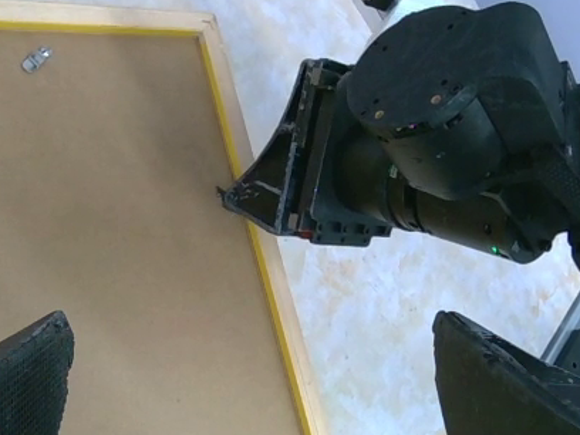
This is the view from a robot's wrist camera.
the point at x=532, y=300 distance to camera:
635 millimeters
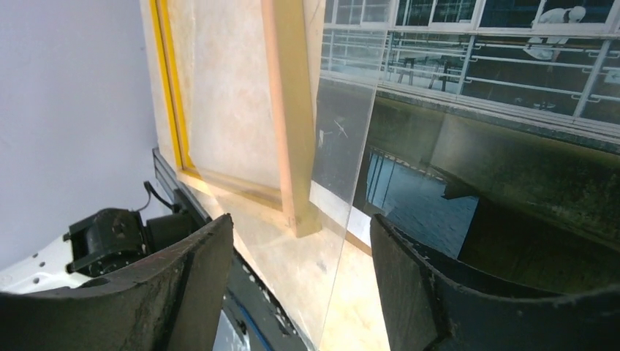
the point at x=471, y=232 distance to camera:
118 millimeters
